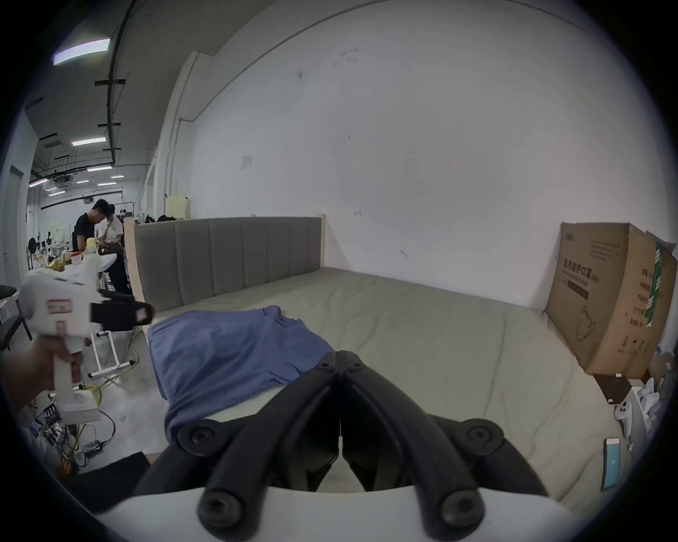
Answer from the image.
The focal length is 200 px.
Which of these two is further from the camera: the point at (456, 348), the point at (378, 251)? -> The point at (378, 251).
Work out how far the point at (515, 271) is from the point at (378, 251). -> 83.8 cm.
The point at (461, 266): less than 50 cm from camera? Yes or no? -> No.
